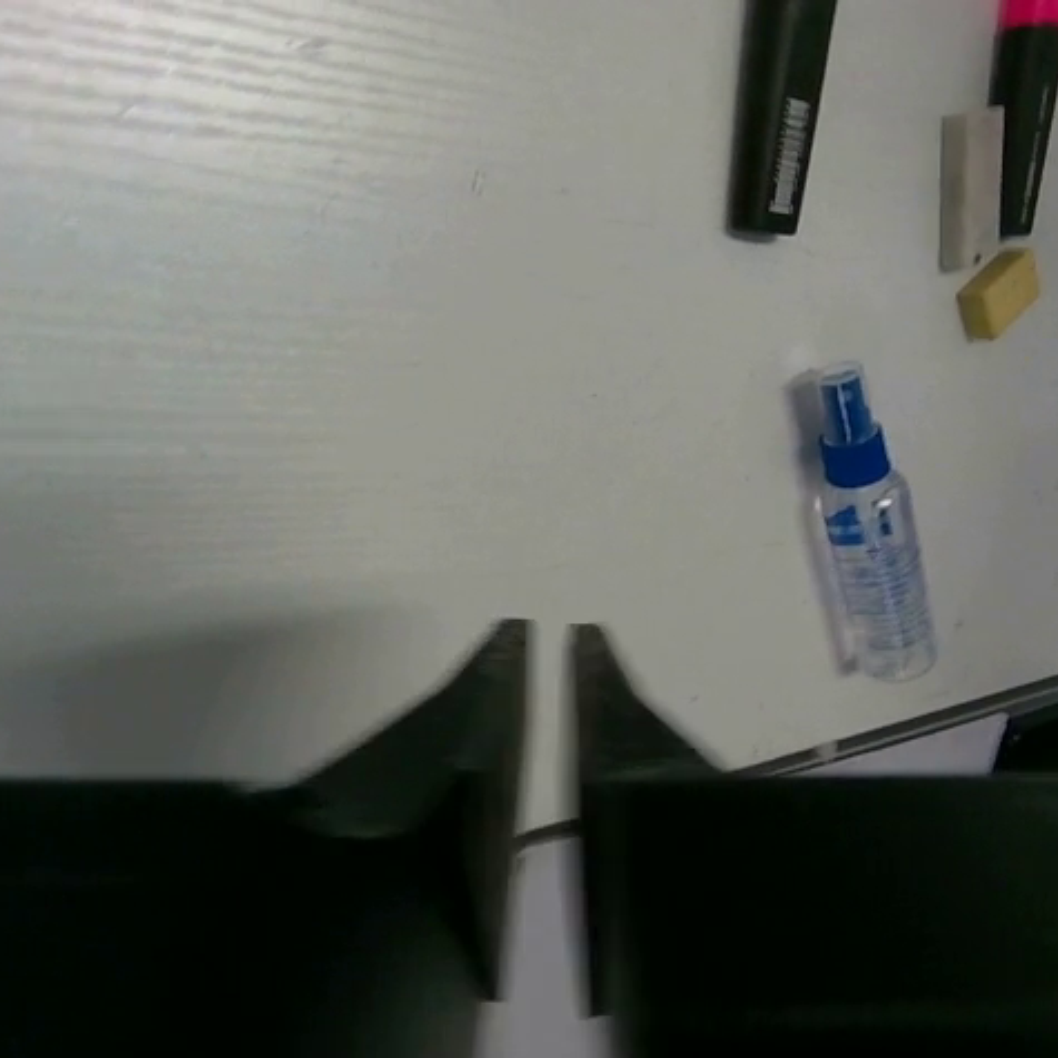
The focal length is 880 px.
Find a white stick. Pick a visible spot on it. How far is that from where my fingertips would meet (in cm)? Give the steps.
Where the fingertips would meet: at (548, 641), depth ≈ 14.9 cm
White stick: at (970, 188), depth ≈ 31.6 cm
Forward = object depth − fingertip depth = 31.6 − 14.9 = 16.7 cm
Right of the fingertips ≈ 14.7 cm
Down from the fingertips ≈ -14.6 cm
Total distance = √(forward² + right² + down²) = √(16.7² + 14.7² + (-14.6)²) = 26.6 cm
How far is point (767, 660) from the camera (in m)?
0.339
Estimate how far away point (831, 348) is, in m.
0.314
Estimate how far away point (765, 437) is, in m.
0.308
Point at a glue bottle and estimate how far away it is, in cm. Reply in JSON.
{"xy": [869, 524], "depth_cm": 31.5}
